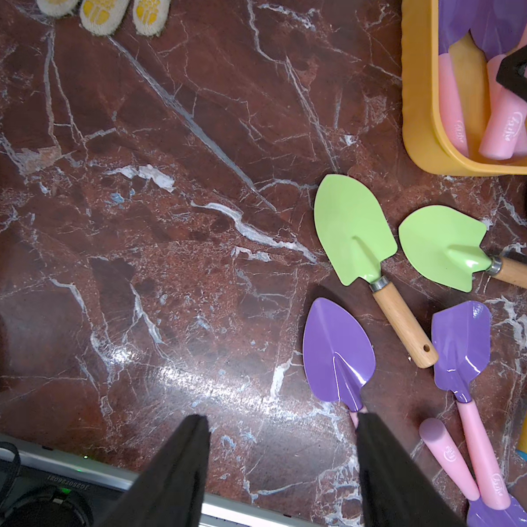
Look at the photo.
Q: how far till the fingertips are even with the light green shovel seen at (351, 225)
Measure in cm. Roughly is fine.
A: 21 cm
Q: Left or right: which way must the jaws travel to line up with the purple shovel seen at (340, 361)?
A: right
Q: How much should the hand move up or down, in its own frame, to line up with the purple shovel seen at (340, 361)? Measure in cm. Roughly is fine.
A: down: 12 cm
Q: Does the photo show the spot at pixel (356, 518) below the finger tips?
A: yes
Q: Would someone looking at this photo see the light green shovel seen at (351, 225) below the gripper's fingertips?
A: no
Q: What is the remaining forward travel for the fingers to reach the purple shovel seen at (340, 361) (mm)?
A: 154 mm
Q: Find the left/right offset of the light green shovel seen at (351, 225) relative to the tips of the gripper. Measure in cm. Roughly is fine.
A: right: 7 cm
